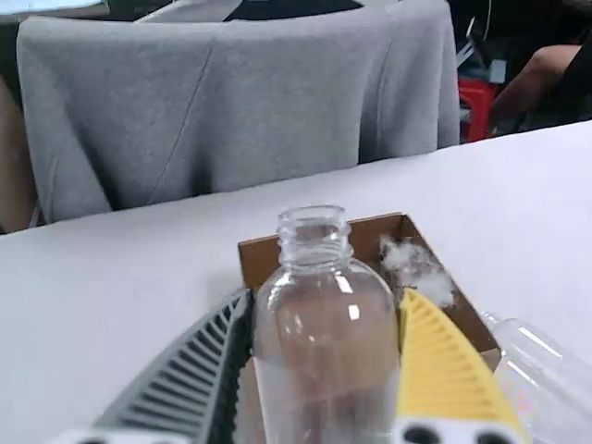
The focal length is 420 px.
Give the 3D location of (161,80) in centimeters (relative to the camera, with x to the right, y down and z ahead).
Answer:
(-14.2, -15.2, 44.1)

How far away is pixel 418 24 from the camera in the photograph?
478mm

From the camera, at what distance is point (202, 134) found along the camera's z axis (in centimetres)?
49.3

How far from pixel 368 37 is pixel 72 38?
30.4 cm

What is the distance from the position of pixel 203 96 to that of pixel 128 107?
0.269 feet

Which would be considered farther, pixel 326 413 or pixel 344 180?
pixel 344 180

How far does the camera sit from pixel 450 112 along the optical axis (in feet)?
1.836

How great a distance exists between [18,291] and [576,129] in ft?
2.331

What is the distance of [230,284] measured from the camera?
0.401 meters

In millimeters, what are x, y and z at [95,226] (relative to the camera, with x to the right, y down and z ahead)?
(-226, 1, 474)

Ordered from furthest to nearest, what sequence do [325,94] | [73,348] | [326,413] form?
[325,94] > [73,348] > [326,413]

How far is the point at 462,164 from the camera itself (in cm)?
53.3

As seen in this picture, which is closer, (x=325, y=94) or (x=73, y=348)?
(x=73, y=348)

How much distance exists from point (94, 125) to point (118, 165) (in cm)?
5.7

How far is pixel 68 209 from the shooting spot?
50.9 centimetres

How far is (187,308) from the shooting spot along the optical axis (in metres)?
0.378

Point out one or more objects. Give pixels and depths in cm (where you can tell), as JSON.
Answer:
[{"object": "cardboard box", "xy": [264, 251], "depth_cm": 39.0}, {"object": "clear bottle", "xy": [319, 343]}]

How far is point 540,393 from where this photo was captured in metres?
0.313
